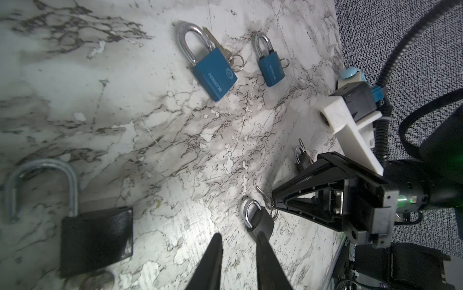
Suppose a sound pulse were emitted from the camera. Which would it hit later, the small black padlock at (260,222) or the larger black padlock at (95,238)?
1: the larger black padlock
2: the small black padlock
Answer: 2: the small black padlock
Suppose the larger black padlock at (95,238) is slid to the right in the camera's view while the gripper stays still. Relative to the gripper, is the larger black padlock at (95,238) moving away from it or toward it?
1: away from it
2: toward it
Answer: 2: toward it
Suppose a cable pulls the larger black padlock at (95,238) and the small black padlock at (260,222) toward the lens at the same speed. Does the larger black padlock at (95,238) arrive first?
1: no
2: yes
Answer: 2: yes
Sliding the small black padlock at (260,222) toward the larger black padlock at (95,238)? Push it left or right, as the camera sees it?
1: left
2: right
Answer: 1: left
